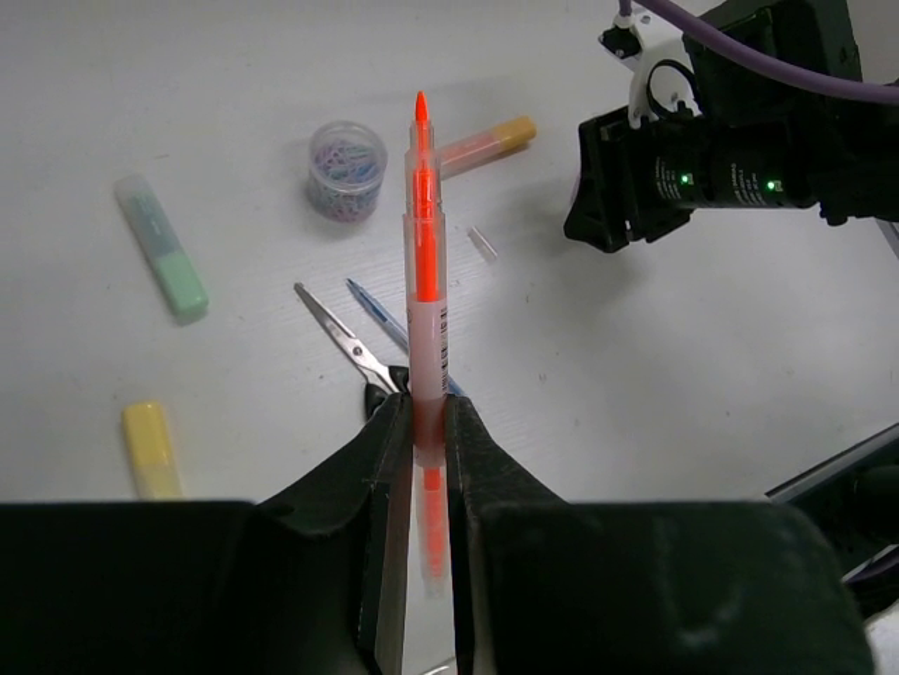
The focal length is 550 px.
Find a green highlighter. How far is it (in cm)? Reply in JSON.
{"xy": [176, 274], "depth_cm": 38.8}
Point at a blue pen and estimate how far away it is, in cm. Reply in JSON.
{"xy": [395, 329], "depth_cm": 42.7}
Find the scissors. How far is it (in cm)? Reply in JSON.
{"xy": [385, 380], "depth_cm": 41.6}
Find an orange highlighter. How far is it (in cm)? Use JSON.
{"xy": [423, 221], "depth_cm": 13.2}
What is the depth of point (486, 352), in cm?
44.7
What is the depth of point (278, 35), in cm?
48.7
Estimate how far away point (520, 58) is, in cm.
55.2
